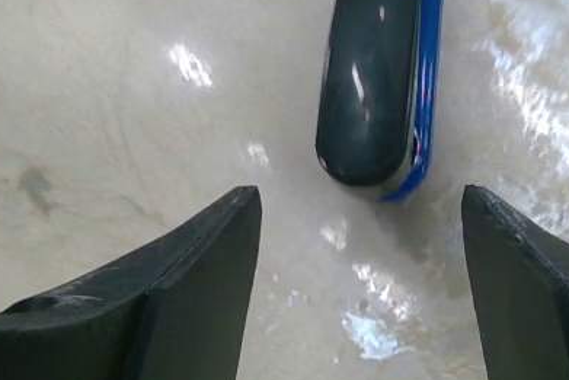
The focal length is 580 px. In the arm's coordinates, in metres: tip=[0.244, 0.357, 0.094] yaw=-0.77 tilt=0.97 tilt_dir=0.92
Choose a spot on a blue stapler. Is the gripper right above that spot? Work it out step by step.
Blue stapler: pixel (383, 48)
Going straight down, the gripper lands at: (370, 195)
Gap right in the picture ≈ 0.004 m
Gap up in the picture ≈ 0.043 m
Picture right, in the arm's axes = (cos(yaw), sin(yaw)) = (cos(-0.77), sin(-0.77)) = (0.718, -0.696)
Picture up, in the arm's axes = (-sin(yaw), cos(yaw)) = (0.696, 0.718)
Move = gap right × picture right + gap up × picture up = 0.004 × (0.718, -0.696) + 0.043 × (0.696, 0.718) = (0.033, 0.028) m
New position = tip + move = (0.244, 0.357) + (0.033, 0.028) = (0.277, 0.385) m
Distance to move = √(0.033² + 0.028²) = 0.043 m
Lined up (within 0.02 m)? 0.043 ≥ 0.02, so no
